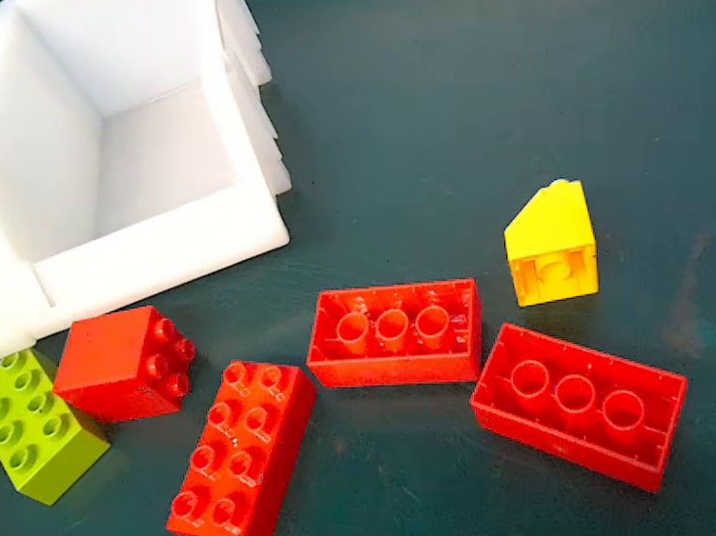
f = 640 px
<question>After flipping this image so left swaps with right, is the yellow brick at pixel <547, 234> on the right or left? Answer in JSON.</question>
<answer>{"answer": "left"}</answer>
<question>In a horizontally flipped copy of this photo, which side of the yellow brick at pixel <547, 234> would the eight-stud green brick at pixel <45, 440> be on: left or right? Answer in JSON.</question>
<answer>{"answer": "right"}</answer>
